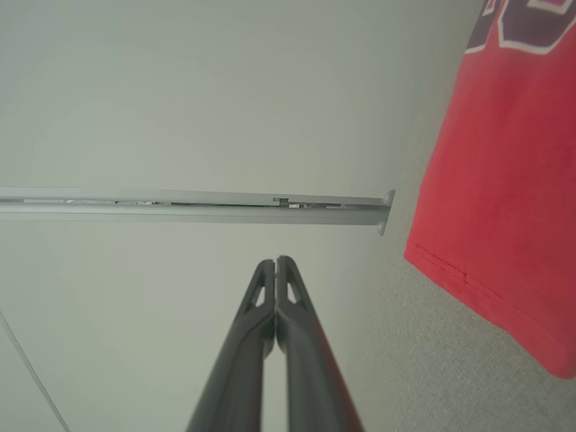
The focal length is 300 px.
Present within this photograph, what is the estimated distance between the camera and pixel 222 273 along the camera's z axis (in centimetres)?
75.1

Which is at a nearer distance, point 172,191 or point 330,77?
point 330,77

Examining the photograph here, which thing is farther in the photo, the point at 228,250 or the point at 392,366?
the point at 228,250

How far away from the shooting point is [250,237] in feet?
2.341

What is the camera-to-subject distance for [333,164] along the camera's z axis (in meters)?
0.655

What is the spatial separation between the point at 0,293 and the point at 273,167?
808mm

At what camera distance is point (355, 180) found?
678 mm

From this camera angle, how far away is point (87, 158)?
0.599 m

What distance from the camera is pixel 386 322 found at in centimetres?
35.9

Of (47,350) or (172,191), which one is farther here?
(47,350)

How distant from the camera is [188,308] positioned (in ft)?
2.597

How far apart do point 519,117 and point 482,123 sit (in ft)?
0.073

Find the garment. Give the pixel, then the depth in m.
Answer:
(537, 180), 0.125 m

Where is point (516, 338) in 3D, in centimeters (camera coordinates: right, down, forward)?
(11.5, 6.2, 14.8)

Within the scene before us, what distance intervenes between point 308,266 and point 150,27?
59.0cm

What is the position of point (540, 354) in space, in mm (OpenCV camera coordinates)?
(118, 64, 135)

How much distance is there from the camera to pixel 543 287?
0.130m

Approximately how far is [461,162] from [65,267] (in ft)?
2.840
